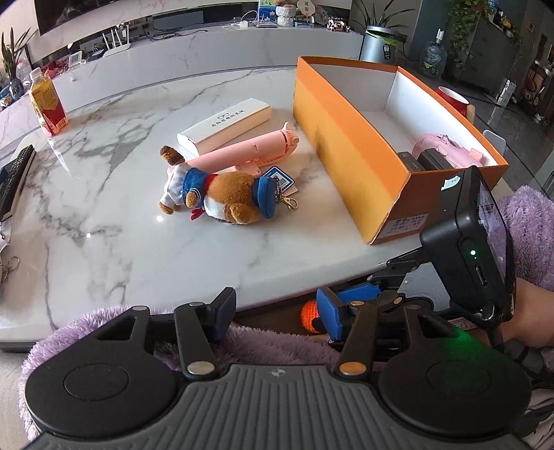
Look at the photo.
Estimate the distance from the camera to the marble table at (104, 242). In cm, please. 26.8
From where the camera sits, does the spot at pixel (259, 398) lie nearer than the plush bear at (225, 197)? yes
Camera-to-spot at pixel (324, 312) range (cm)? 12.1
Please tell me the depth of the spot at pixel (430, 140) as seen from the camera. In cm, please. 31.3
